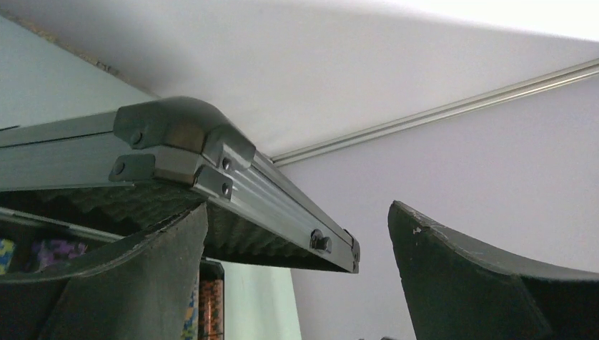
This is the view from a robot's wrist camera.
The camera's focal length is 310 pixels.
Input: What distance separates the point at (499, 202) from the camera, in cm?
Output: 72.2 centimeters
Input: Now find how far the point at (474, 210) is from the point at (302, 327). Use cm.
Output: 53.6 centimeters
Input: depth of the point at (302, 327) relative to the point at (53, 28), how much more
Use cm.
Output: 47.6 centimeters
